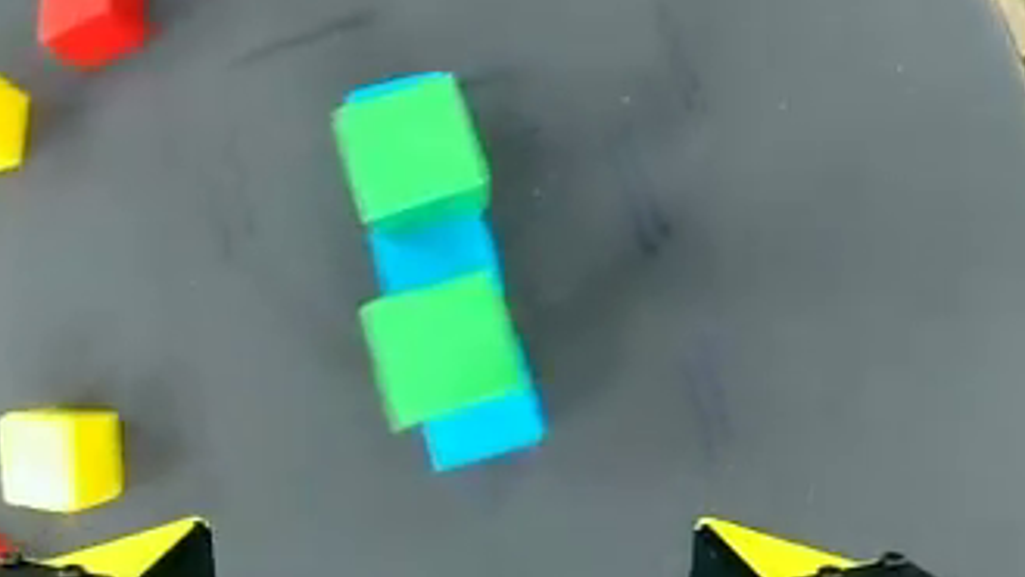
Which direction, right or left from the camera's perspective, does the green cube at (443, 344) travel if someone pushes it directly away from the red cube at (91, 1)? Right.
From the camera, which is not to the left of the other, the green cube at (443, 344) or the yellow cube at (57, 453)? The green cube.
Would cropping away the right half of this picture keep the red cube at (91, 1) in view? Yes.
